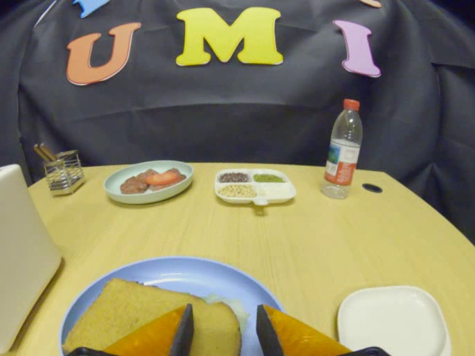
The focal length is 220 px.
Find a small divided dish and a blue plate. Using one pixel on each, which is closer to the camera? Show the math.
Small divided dish: at (262, 193), depth: about 42.0 cm
Blue plate: at (197, 276), depth: about 22.6 cm
Comparison: 22.6 < 42.0
Closer to the camera: blue plate
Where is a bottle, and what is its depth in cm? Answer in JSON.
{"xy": [345, 143], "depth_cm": 37.0}
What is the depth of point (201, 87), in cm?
61.4
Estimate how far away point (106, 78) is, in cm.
54.8
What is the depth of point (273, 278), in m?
0.244
